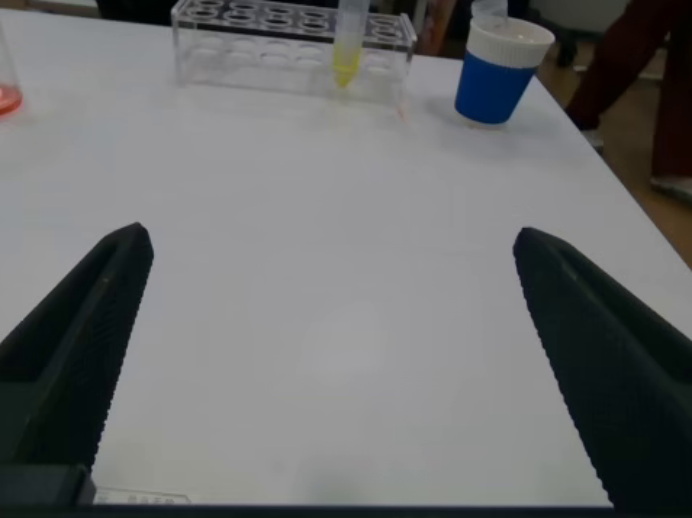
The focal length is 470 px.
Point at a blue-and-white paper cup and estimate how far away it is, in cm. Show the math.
Position in the image: (507, 51)
Opposite edges: (462, 63), (529, 76)
Size in the image = sqrt((529 - 462)^2 + (76 - 63)^2) = 68 px
Actual size ≈ 6.4 cm
Distance from the camera = focal length * actual size / size in the image = 470 * 6.4 / 68 = 44.2 cm
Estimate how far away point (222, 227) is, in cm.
34.0
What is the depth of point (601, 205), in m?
0.405
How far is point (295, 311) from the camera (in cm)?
29.0
